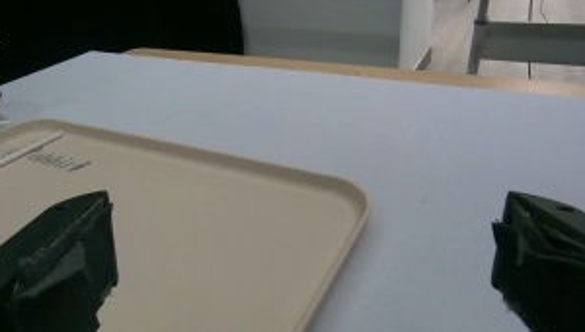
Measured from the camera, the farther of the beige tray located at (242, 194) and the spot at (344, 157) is the spot at (344, 157).
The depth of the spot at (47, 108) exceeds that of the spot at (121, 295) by 10 inches.
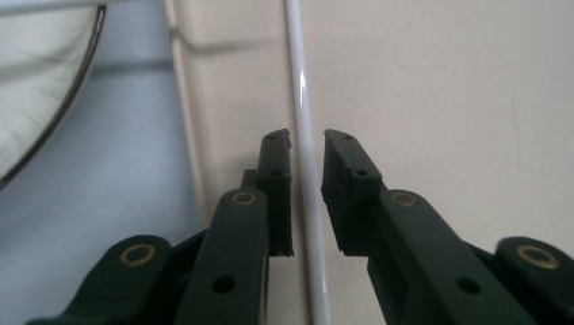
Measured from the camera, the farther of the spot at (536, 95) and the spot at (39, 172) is the spot at (536, 95).
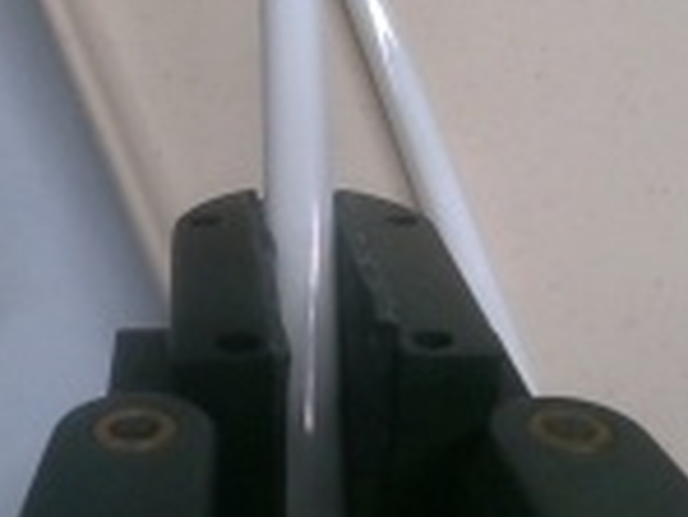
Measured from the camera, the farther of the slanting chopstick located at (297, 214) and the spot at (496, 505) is the slanting chopstick located at (297, 214).
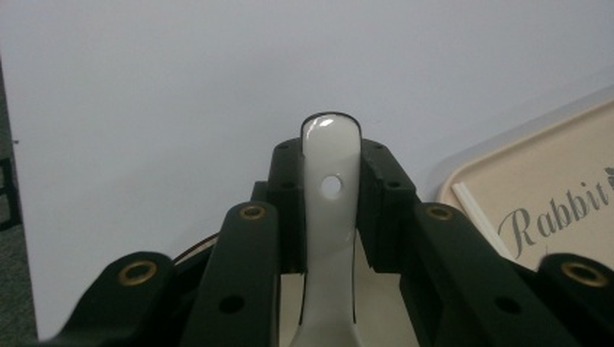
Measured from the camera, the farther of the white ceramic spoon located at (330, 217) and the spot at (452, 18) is the spot at (452, 18).
